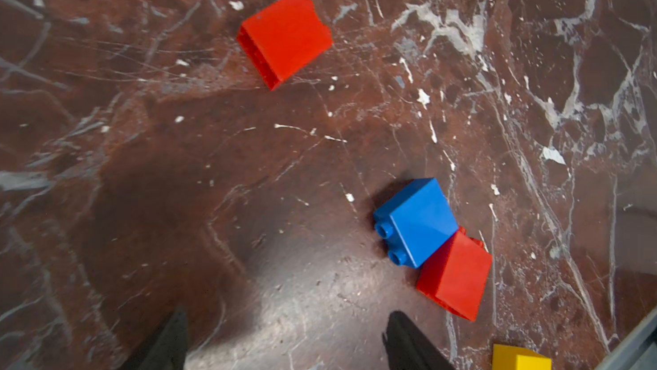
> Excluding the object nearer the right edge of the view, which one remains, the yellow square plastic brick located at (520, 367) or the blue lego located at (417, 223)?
the blue lego
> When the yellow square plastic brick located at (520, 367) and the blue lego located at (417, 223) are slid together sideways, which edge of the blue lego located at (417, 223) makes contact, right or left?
right
